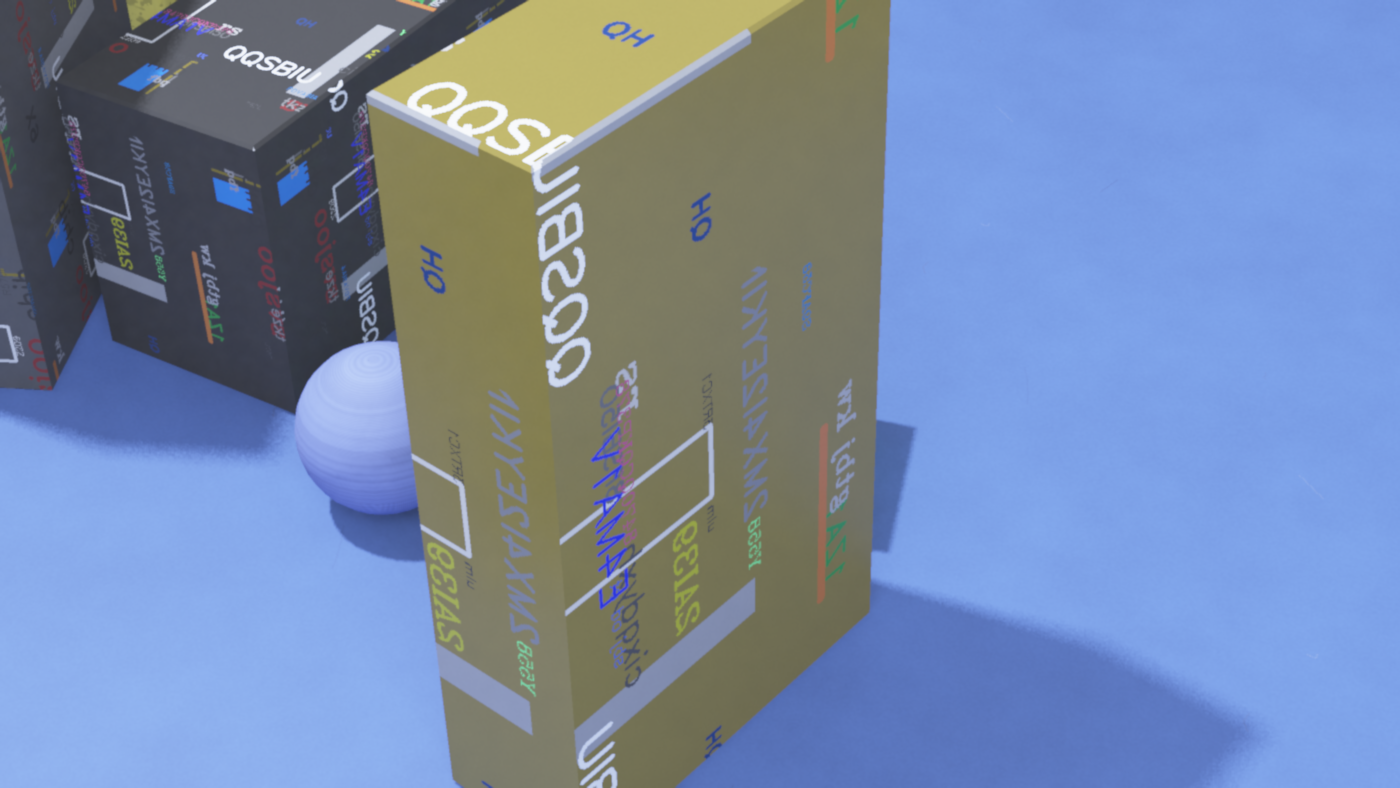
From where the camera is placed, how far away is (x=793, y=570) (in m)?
0.489

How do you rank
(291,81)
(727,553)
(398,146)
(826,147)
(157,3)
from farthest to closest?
1. (157,3)
2. (291,81)
3. (727,553)
4. (826,147)
5. (398,146)

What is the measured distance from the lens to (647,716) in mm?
466

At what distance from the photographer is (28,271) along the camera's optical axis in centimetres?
57.3

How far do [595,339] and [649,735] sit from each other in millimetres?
104

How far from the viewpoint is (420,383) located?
42.0 centimetres

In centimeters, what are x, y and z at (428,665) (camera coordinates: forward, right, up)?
(51.7, -5.9, -5.9)

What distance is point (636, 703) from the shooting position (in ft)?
1.510

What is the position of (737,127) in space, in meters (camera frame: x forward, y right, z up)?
(0.407, 0.006, 0.046)

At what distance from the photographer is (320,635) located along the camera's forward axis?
1.721 ft

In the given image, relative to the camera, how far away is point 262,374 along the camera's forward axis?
581 mm

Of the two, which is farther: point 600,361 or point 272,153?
point 272,153

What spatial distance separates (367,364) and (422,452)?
10.7cm

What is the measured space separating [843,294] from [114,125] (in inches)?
7.72

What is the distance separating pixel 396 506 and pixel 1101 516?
162 millimetres

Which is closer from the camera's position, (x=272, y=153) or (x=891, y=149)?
(x=272, y=153)

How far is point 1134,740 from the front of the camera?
49.6cm

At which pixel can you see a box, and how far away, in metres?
(247, 178), 0.541 metres
